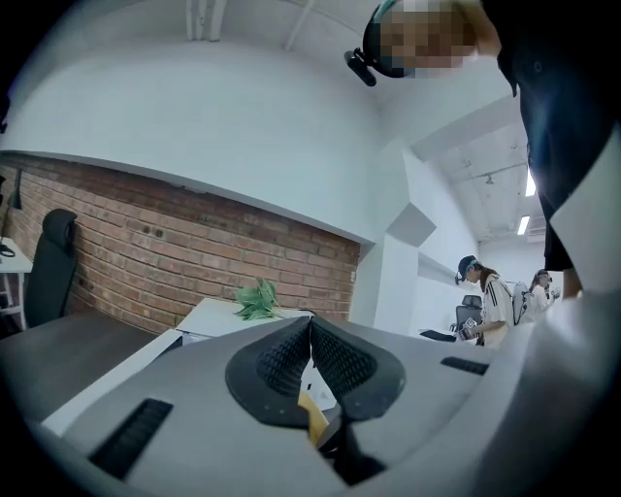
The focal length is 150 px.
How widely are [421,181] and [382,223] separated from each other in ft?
1.394

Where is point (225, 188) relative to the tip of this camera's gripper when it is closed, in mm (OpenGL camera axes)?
(-324, 272, -374)

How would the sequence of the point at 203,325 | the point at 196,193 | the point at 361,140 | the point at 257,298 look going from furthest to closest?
the point at 361,140
the point at 196,193
the point at 257,298
the point at 203,325

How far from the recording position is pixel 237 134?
512 millimetres

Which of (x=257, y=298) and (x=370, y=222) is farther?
(x=370, y=222)

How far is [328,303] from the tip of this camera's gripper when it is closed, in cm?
72.4

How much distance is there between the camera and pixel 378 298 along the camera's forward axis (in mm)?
696

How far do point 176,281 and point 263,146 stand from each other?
696 millimetres

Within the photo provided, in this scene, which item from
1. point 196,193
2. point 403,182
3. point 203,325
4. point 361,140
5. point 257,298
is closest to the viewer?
point 203,325

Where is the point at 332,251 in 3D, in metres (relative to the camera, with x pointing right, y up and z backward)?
(0.126, -0.028, -0.820)

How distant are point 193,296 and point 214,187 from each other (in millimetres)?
456

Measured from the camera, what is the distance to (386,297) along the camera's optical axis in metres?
0.721

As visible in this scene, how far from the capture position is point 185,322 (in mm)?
246

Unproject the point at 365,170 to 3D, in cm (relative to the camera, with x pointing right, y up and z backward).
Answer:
(35.3, 49.0, -83.9)

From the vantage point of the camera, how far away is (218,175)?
47.4 cm

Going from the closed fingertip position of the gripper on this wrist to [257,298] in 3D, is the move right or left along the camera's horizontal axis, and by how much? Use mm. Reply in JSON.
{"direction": "left", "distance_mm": 156}

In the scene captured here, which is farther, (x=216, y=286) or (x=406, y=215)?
(x=406, y=215)

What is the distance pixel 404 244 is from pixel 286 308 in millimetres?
787

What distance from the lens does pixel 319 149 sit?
27.40 inches

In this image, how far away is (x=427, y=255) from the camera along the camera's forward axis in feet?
3.429

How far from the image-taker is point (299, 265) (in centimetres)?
72.6

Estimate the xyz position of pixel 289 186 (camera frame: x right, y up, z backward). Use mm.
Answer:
(-87, 259, -599)

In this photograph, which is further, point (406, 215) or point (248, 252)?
point (406, 215)

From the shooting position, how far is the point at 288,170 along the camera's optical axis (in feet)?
1.986

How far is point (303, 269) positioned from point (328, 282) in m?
0.171

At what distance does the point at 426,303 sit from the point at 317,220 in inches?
63.22

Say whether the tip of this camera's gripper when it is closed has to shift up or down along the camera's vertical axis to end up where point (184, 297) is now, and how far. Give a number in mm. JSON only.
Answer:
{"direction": "down", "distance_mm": 160}
